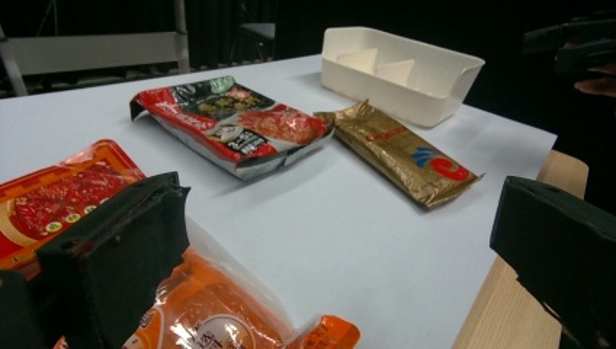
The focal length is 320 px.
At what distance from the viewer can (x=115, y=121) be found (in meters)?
0.357

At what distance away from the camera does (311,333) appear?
0.165m

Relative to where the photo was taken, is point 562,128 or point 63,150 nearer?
point 63,150

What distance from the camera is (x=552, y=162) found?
1.562 ft

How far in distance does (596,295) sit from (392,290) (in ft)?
0.551

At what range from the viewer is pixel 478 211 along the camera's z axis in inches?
12.28

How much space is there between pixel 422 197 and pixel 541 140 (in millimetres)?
338

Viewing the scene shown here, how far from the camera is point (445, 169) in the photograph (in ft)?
1.066

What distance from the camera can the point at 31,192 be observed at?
223 millimetres

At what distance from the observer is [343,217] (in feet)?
0.904

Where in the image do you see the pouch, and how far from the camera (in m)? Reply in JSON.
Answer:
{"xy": [234, 122], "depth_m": 0.317}

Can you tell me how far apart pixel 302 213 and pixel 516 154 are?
0.344 meters

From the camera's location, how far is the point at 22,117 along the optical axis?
336mm

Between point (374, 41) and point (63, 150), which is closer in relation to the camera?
point (63, 150)

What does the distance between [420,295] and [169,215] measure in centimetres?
19.5

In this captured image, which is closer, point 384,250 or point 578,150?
point 384,250

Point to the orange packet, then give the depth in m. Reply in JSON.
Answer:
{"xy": [220, 311], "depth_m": 0.168}

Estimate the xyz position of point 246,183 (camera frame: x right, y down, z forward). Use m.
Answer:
(-0.058, 0.008, 0.295)

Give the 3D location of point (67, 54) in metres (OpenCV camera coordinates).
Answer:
(-1.094, -0.547, 1.421)
